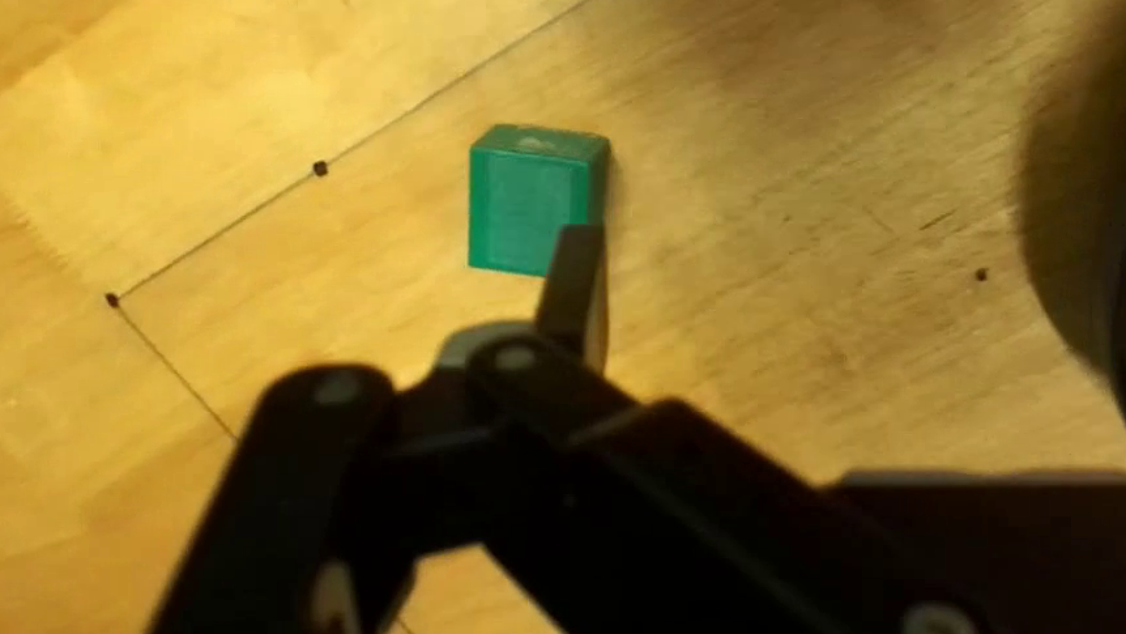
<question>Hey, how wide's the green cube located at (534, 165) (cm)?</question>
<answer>About 3.8 cm across.</answer>
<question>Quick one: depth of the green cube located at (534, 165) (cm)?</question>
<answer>Estimated at 26.8 cm.</answer>
